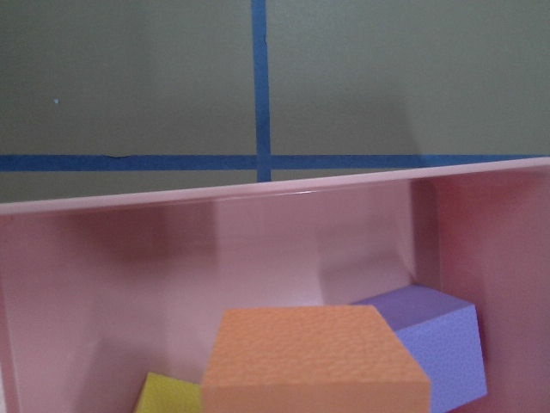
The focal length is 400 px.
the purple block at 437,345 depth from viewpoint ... 0.244 m
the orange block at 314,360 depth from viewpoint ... 0.093 m
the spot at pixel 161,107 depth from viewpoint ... 0.255 m
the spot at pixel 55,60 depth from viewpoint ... 0.240 m
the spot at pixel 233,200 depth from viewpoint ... 0.267 m
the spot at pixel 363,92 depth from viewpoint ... 0.286 m
